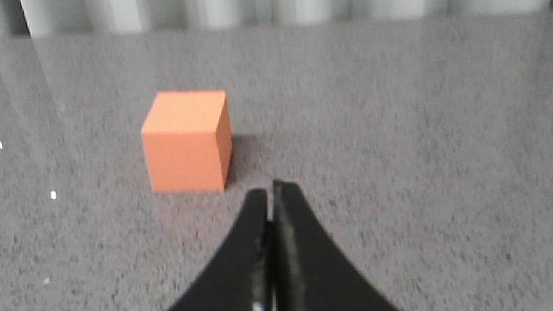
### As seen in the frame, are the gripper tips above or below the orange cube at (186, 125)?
below

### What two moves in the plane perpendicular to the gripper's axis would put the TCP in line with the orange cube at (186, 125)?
6.6 cm left, 10.5 cm down

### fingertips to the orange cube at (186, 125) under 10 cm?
nope

